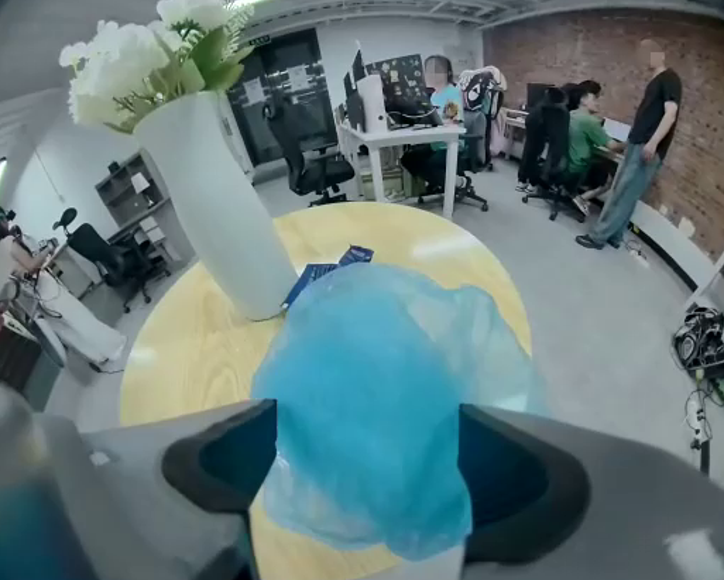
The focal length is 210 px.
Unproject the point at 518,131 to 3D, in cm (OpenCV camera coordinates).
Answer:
(253.9, -262.0, 256.8)

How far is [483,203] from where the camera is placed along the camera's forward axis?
1883 millimetres

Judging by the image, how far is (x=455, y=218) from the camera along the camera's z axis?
1752mm

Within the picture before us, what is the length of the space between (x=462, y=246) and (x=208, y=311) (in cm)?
39.4

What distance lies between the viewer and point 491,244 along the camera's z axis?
143.6cm

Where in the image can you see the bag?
(357, 383)

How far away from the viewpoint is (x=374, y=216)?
402mm

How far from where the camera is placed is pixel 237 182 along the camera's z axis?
0.168 metres

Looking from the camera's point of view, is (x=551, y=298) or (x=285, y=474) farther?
(x=551, y=298)

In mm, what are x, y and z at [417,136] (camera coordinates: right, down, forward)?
(301, -852, 1023)

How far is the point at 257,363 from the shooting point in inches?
8.13

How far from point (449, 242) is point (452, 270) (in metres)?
0.067

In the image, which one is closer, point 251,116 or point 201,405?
point 201,405

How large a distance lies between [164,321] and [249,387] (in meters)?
0.253

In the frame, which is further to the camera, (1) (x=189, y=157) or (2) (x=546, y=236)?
(2) (x=546, y=236)

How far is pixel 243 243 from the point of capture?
18.6 cm

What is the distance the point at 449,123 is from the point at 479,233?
0.843 metres

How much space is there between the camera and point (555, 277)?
1.139 metres
